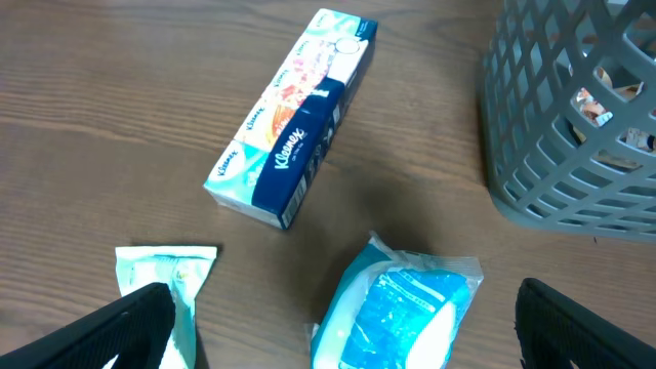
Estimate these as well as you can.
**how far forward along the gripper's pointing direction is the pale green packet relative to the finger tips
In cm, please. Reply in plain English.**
To be level with the pale green packet, the gripper must still advance 14.8 cm.

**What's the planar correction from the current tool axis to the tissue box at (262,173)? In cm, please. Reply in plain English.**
To center the tissue box at (262,173) on the tool axis, the gripper moves 5.8 cm left and 4.7 cm down.

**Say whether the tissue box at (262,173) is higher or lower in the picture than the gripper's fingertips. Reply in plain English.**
In the picture, the tissue box at (262,173) appears higher than the gripper's fingertips.

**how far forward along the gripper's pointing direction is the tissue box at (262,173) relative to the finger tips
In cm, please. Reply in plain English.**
To be level with the tissue box, the gripper must still advance 19.5 cm.

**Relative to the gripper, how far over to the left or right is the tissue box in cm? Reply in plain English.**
The horizontal offset in the image from the tool tip to the tissue box is 5.8 cm left.

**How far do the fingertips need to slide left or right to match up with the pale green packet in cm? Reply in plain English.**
In the left-right direction, the pale green packet is displaced from the claw by 12.8 cm left.

